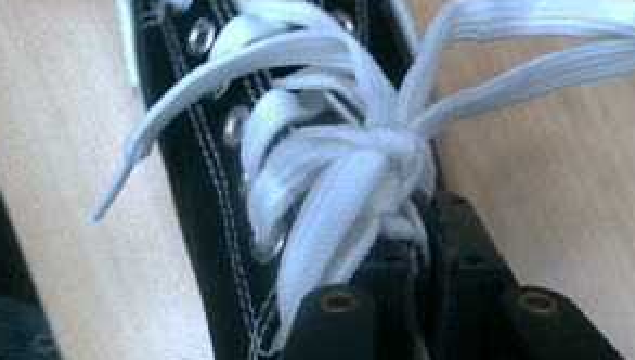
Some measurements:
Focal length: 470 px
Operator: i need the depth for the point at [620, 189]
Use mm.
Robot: 167 mm
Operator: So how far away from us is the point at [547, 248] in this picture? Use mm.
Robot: 163 mm
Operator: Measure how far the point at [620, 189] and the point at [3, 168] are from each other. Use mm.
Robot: 224 mm
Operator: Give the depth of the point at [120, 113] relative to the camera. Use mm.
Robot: 178 mm
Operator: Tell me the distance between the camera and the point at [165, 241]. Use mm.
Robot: 167 mm
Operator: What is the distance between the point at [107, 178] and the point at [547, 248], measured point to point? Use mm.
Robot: 159 mm
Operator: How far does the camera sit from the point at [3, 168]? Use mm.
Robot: 176 mm
